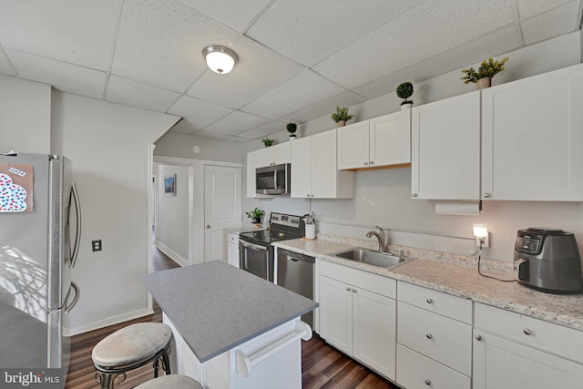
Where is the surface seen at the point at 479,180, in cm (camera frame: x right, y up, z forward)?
(134, 10, 163)

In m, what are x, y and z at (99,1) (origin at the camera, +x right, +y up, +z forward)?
(-1.07, 1.08, 1.28)

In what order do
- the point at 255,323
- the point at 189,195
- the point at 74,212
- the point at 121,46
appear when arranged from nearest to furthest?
1. the point at 255,323
2. the point at 121,46
3. the point at 74,212
4. the point at 189,195

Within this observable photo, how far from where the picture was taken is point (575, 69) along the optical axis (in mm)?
1300

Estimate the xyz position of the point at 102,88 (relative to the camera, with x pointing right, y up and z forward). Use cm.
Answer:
(-193, 108, 233)

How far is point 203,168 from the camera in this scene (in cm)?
416

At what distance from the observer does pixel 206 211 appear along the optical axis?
13.8ft

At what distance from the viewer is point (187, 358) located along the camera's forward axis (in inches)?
51.0

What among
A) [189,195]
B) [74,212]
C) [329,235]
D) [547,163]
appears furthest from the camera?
[189,195]

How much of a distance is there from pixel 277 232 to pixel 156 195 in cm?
514

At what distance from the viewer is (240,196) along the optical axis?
15.3 ft

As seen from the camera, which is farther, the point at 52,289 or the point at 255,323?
the point at 52,289

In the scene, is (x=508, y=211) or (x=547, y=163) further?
(x=508, y=211)

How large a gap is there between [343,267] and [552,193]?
1.47 metres

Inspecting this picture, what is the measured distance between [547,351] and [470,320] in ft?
1.04

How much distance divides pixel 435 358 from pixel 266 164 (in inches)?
116

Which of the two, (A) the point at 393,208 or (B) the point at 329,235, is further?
(B) the point at 329,235

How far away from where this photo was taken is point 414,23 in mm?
1449

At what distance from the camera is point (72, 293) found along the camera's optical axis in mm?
2400

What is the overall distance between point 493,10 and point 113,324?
14.5ft

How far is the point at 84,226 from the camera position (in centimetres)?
253

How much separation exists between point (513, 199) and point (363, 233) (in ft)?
4.57

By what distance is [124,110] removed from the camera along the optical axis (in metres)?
2.77
